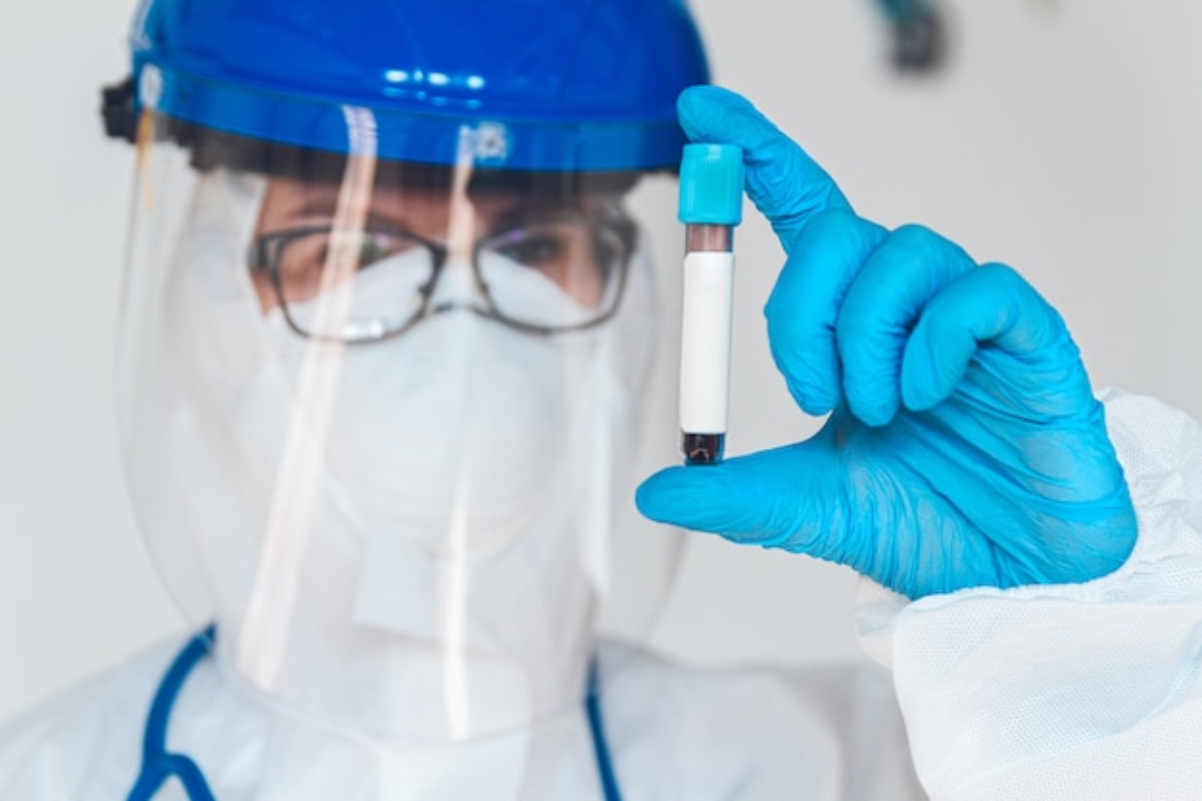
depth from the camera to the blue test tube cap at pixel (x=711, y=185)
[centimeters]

Around 68.6 centimeters.

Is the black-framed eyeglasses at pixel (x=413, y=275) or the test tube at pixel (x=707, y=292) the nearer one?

The test tube is closer to the camera.

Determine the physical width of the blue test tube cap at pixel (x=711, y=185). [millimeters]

17 millimeters

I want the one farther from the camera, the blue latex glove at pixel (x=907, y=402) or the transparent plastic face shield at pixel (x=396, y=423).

The transparent plastic face shield is further away.

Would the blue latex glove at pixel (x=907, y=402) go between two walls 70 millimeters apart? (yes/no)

No

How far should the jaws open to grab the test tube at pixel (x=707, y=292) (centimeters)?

About 1.3 centimeters across.

